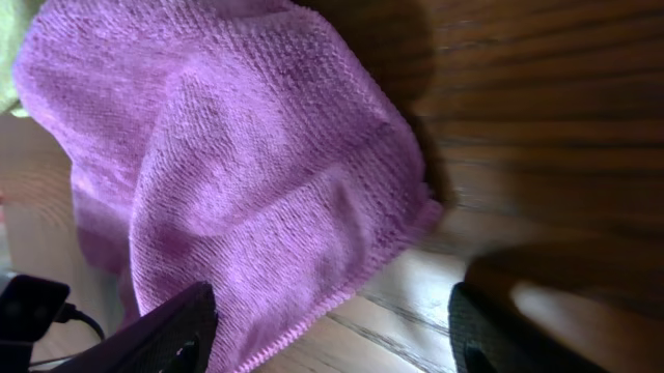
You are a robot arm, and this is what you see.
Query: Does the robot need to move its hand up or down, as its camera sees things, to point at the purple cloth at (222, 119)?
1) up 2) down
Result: 1
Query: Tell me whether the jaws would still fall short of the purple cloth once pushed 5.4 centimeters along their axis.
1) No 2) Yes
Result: 1
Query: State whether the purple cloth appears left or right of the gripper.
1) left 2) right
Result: 1
